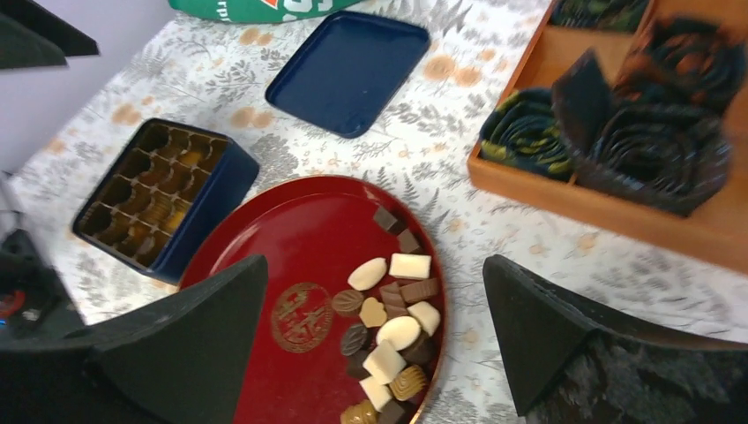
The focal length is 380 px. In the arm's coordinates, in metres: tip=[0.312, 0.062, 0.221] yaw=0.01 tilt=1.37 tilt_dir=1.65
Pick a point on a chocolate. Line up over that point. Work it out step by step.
Chocolate: pixel (349, 299)
Where the gripper would land: (454, 347)
Gap right in the picture: about -0.092 m
Gap up in the picture: about 0.045 m
Picture right, in the arm's axes = (cos(yaw), sin(yaw)) = (cos(0.01), sin(0.01)) = (1.000, 0.010)
Picture up, in the arm's axes = (-sin(yaw), cos(yaw)) = (-0.010, 1.000)
Move = gap right * picture right + gap up * picture up = -0.092 * (1.000, 0.010) + 0.045 * (-0.010, 1.000) = (-0.092, 0.044) m
Target = tip + move = (0.312, 0.062) + (-0.092, 0.044) = (0.220, 0.106) m
Distance to move = sqrt((-0.092)^2 + 0.044^2) = 0.102 m
Lined up before moving (within 0.02 m)? 0.102 >= 0.02, so no
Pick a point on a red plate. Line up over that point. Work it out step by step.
Red plate: pixel (304, 224)
Where the gripper would land: (454, 347)
Gap right in the picture: about -0.154 m
Gap up in the picture: about 0.139 m
Picture right, in the arm's axes = (cos(yaw), sin(yaw)) = (cos(0.01), sin(0.01)) = (1.000, 0.010)
Picture up, in the arm's axes = (-sin(yaw), cos(yaw)) = (-0.010, 1.000)
Move = gap right * picture right + gap up * picture up = -0.154 * (1.000, 0.010) + 0.139 * (-0.010, 1.000) = (-0.155, 0.137) m
Target = tip + move = (0.312, 0.062) + (-0.155, 0.137) = (0.157, 0.199) m
Distance to move = sqrt((-0.155)^2 + 0.137^2) = 0.207 m
Lined up before moving (within 0.02 m)? 0.207 >= 0.02, so no
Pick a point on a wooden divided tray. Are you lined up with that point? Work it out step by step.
Wooden divided tray: pixel (707, 236)
Where the gripper would land: (454, 347)
Gap right in the picture: about 0.191 m
Gap up in the picture: about 0.059 m
Picture right, in the arm's axes = (cos(yaw), sin(yaw)) = (cos(0.01), sin(0.01)) = (1.000, 0.010)
Picture up, in the arm's axes = (-sin(yaw), cos(yaw)) = (-0.010, 1.000)
Move = gap right * picture right + gap up * picture up = 0.191 * (1.000, 0.010) + 0.059 * (-0.010, 1.000) = (0.190, 0.061) m
Target = tip + move = (0.312, 0.062) + (0.190, 0.061) = (0.502, 0.123) m
Distance to move = sqrt(0.190^2 + 0.061^2) = 0.200 m
Lined up (within 0.02 m)? 0.200 >= 0.02, so no
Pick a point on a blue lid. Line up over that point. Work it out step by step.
Blue lid: pixel (333, 87)
Where the gripper would land: (454, 347)
Gap right in the picture: about -0.130 m
Gap up in the picture: about 0.340 m
Picture right, in the arm's axes = (cos(yaw), sin(yaw)) = (cos(0.01), sin(0.01)) = (1.000, 0.010)
Picture up, in the arm's axes = (-sin(yaw), cos(yaw)) = (-0.010, 1.000)
Move = gap right * picture right + gap up * picture up = -0.130 * (1.000, 0.010) + 0.340 * (-0.010, 1.000) = (-0.133, 0.339) m
Target = tip + move = (0.312, 0.062) + (-0.133, 0.339) = (0.179, 0.401) m
Distance to move = sqrt((-0.133)^2 + 0.339^2) = 0.364 m
Lined up before moving (within 0.02 m)? 0.364 >= 0.02, so no
